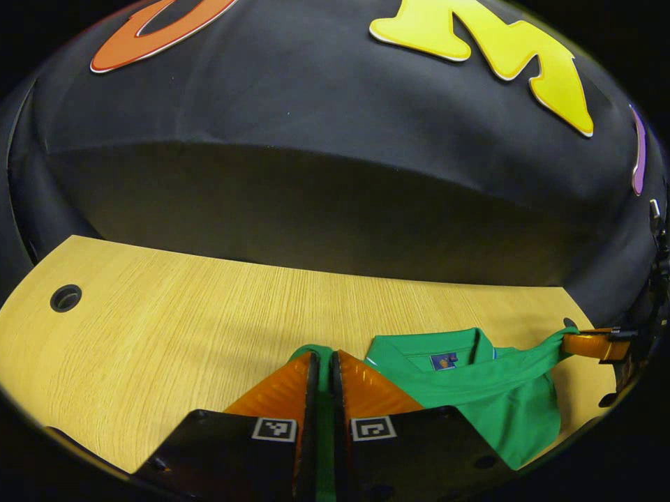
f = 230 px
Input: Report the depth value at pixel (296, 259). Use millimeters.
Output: Approx. 281 mm.
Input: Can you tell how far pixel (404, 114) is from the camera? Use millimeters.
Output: Approx. 152 mm.
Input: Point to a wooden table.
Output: (169, 328)
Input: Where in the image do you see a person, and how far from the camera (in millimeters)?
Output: I can't answer that: there isn't a person in the photo.
